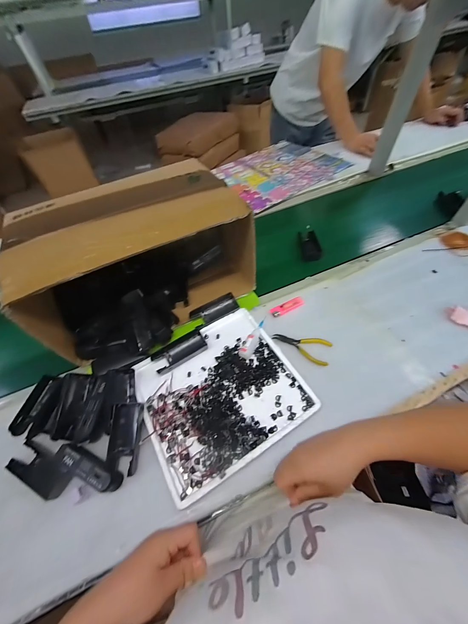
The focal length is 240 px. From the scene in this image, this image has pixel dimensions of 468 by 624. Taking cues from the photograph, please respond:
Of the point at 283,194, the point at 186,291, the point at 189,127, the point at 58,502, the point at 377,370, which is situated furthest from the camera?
the point at 189,127

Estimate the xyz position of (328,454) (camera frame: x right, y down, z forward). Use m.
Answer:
(0.117, 0.177, 0.294)

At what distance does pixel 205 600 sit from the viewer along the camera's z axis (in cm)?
19.9

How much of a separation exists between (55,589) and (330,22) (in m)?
1.60

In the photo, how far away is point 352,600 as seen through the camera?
0.17 metres

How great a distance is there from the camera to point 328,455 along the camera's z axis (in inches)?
11.57

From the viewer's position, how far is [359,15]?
0.81 metres

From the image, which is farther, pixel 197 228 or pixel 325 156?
pixel 325 156

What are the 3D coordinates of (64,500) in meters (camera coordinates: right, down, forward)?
(-0.259, 0.289, 0.362)

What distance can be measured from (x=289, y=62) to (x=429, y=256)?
109.5 cm

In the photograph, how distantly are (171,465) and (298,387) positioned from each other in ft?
0.81

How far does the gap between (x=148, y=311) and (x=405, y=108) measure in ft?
3.03

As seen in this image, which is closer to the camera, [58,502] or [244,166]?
[58,502]

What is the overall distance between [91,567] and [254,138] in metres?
2.96

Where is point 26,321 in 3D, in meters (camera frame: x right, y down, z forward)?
(-0.321, 0.015, 0.366)

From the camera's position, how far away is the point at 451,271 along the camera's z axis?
560 mm

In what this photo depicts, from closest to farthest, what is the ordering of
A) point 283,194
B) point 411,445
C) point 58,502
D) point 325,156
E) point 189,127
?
point 411,445 → point 58,502 → point 283,194 → point 325,156 → point 189,127

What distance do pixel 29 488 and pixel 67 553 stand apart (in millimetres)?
111

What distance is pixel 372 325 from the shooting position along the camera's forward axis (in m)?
0.51

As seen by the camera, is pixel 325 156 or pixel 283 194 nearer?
pixel 283 194

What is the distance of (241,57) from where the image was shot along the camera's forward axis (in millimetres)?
1989

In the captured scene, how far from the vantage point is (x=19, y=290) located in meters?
0.32

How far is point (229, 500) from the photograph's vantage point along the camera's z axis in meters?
0.36
